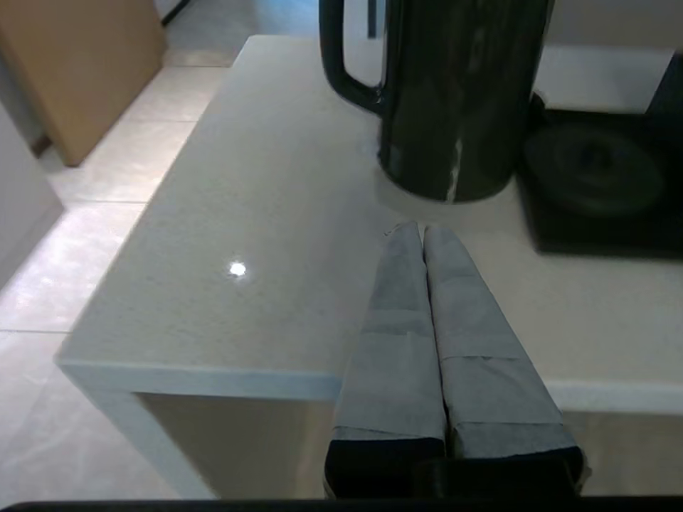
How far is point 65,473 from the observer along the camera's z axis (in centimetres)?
116.1

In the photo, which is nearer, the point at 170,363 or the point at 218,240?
the point at 170,363

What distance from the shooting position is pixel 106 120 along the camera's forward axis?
1911mm

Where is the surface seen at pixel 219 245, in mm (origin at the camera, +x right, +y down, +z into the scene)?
(-106, -9, 413)

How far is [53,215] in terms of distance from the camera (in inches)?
69.20

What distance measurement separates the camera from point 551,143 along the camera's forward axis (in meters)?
0.465

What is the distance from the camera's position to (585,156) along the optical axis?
1.458 feet

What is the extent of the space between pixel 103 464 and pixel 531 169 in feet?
3.983

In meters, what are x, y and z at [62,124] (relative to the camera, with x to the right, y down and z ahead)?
(-0.968, -0.456, 1.685)

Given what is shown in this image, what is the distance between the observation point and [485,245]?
15.77 inches

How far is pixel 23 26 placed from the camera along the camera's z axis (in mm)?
1456

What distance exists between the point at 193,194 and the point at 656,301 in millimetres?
426

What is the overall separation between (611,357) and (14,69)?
5.758 ft

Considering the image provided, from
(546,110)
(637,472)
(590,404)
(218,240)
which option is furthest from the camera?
(637,472)

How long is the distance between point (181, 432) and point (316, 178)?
276mm

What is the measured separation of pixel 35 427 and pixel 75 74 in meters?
1.183

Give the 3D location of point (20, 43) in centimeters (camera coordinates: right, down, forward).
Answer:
(-95.0, -63.0, 145.2)

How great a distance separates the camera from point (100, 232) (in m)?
1.769

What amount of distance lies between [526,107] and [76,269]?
164.6 centimetres

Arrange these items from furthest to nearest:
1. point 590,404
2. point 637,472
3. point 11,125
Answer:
point 11,125, point 637,472, point 590,404

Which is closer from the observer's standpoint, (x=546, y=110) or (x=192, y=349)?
(x=192, y=349)

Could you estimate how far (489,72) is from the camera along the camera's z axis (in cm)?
35.2

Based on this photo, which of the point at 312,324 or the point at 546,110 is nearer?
the point at 312,324
